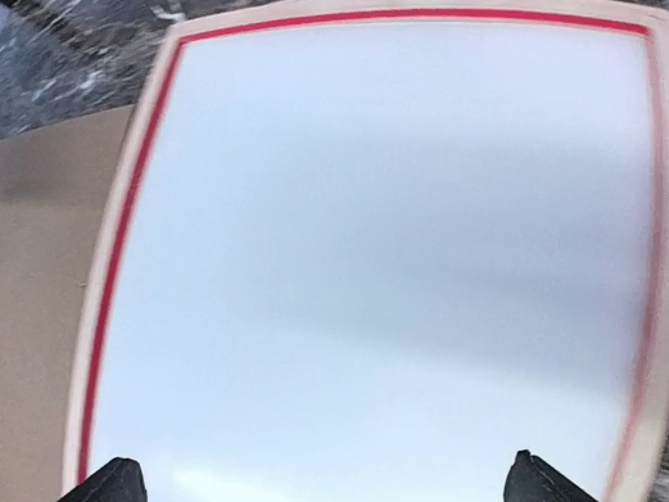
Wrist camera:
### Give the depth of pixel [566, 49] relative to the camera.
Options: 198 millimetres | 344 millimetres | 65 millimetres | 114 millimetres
198 millimetres

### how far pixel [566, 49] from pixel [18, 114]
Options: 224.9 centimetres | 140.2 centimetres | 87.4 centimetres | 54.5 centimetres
54.5 centimetres

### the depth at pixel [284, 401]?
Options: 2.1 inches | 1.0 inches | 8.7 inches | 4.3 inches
8.7 inches

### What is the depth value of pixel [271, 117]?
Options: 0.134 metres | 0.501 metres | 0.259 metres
0.259 metres

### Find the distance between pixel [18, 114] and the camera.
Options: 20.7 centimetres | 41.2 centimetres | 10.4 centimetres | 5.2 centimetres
41.2 centimetres

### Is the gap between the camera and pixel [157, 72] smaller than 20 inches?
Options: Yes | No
Yes

